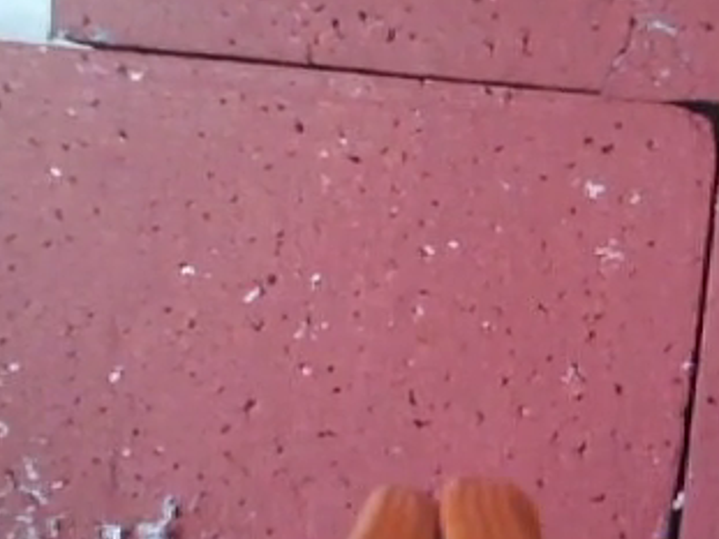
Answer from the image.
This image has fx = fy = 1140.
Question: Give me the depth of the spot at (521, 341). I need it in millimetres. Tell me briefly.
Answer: The scene depth at the spot at (521, 341) is 201 millimeters.

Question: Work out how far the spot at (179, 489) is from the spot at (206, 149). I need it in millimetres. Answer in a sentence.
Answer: The spot at (179, 489) and the spot at (206, 149) are 65 millimeters apart.

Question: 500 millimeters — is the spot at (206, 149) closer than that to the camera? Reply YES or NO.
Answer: YES

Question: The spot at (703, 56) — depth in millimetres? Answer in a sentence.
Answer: The camera is separated from the spot at (703, 56) by 189 millimeters.

